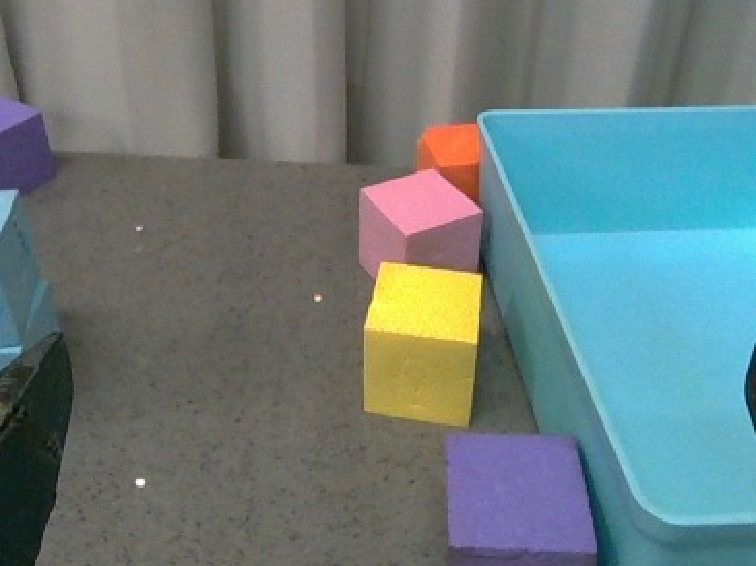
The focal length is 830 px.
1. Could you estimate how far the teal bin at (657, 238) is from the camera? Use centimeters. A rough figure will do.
The teal bin at (657, 238) sits about 61 cm away.
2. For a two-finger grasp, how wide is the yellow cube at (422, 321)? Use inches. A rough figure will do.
roughly 2 in
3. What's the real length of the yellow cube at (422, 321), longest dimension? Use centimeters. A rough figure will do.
Looks like 8 cm.
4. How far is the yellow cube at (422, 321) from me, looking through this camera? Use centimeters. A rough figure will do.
44 cm from the camera.
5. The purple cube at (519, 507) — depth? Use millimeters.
The purple cube at (519, 507) sits about 340 mm away.
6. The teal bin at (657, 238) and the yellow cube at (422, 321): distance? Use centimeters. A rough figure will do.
I get 26 cm.
